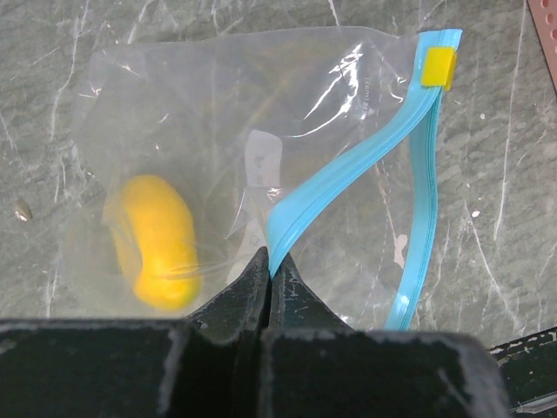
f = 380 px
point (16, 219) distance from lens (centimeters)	34
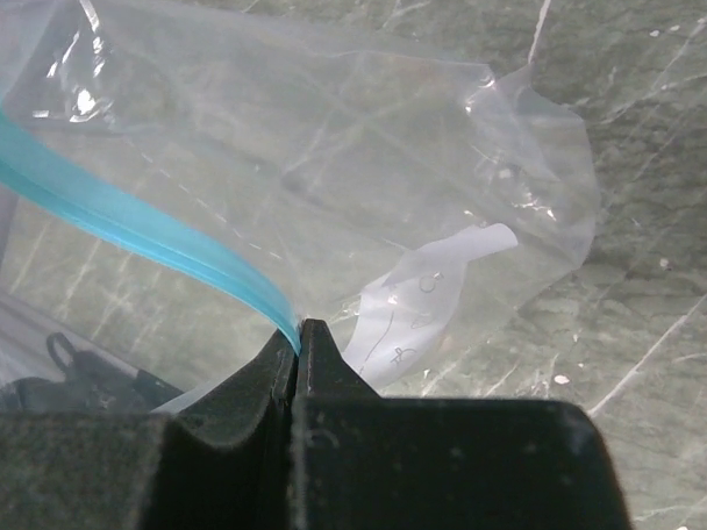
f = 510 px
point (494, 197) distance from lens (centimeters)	36
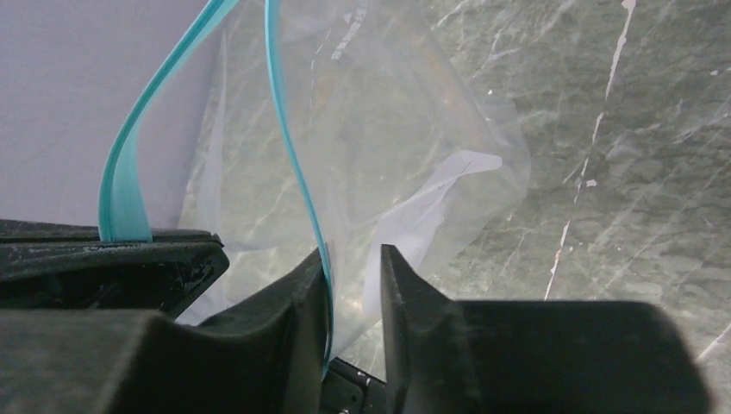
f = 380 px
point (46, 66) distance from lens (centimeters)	40
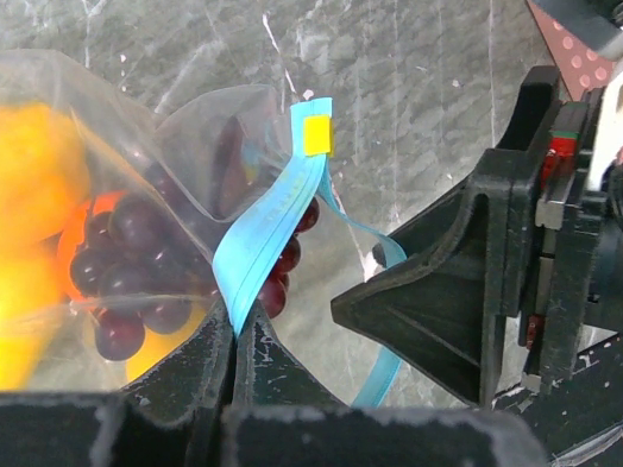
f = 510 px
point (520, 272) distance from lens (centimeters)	16
